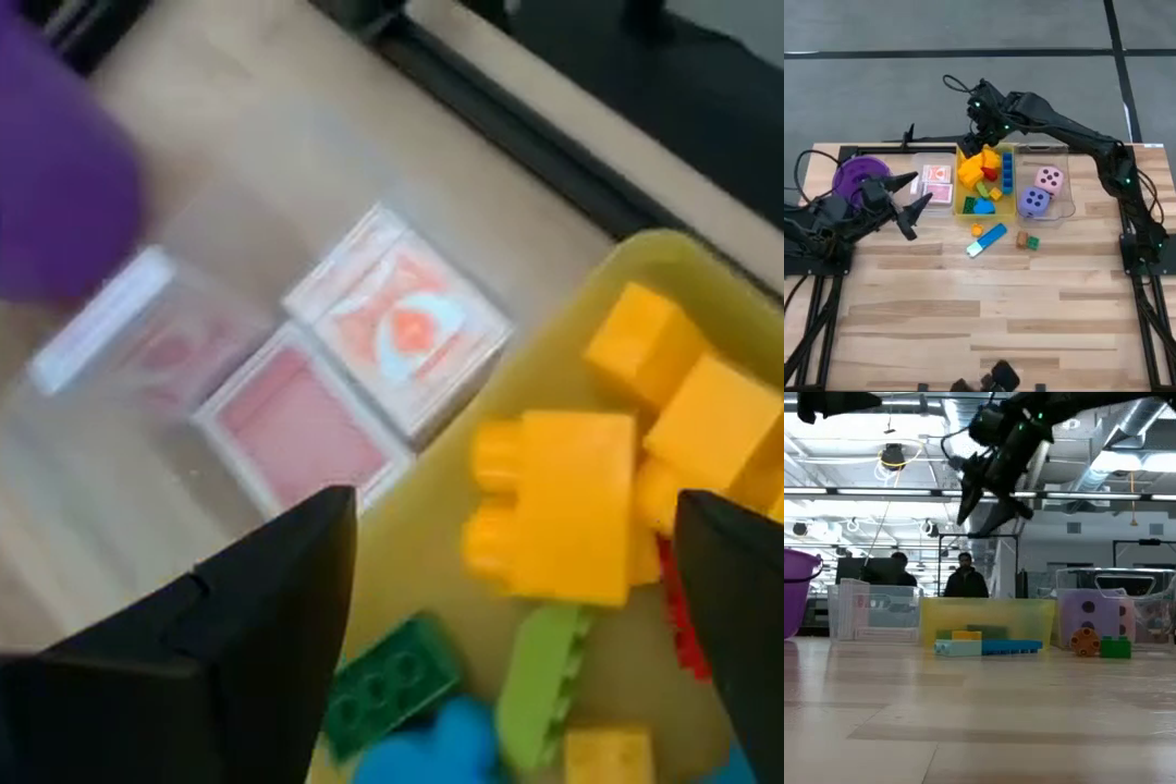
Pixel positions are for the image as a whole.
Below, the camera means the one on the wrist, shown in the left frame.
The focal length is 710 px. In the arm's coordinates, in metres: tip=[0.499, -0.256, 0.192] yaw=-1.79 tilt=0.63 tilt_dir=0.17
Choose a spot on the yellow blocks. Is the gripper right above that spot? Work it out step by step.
Yellow blocks: at (582, 499)
Going straight down, the gripper lands at: (588, 534)
Gap right in the picture ≈ 0.000 m
Gap up in the picture ≈ 0.011 m
Picture right, in the arm's axes = (cos(yaw), sin(yaw)) = (cos(-1.79), sin(-1.79)) = (-0.217, -0.976)
Picture up, in the arm's axes = (-sin(yaw), cos(yaw)) = (0.976, -0.217)
Move = gap right × picture right + gap up × picture up = 0.000 × (-0.217, -0.976) + 0.011 × (0.976, -0.217) = (0.011, -0.002) m
Goal = tip + move = (0.499, -0.256) + (0.011, -0.002) = (0.510, -0.258) m
Length of the move = √(0.011² + (-0.002)²) = 0.011 m
Lined up (within 0.02 m)? 0.011 < 0.02, so yes
